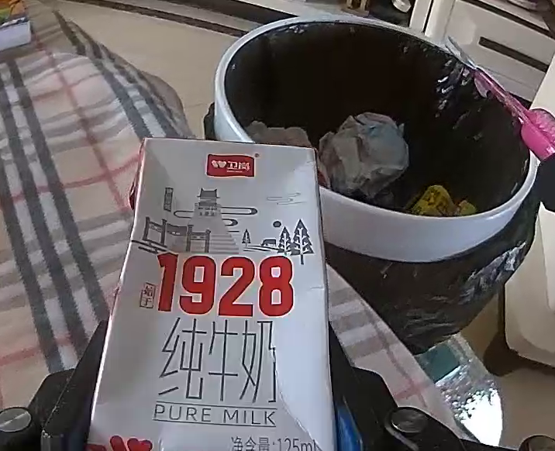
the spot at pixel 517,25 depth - 42.6 inches
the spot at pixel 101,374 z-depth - 3.3 inches
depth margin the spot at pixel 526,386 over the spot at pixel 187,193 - 22.4 inches
